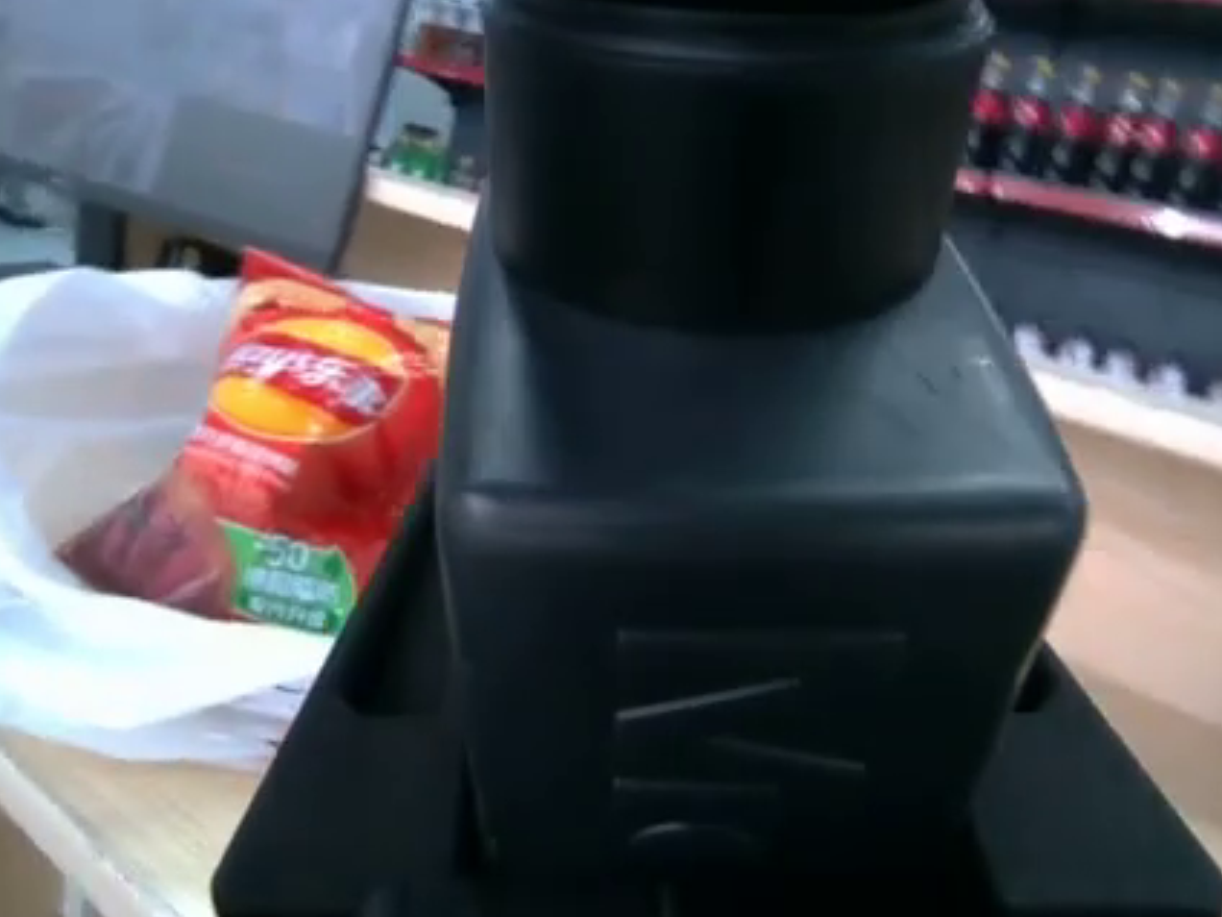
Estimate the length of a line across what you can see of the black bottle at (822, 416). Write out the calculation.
Physical size ≈ 3.8 cm
Edge pixels: (448, 416), (1044, 416)
Size in the image = 1044 − 448 = 596 px
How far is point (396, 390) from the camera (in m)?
0.378
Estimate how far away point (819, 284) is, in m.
0.063
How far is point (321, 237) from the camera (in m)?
0.703
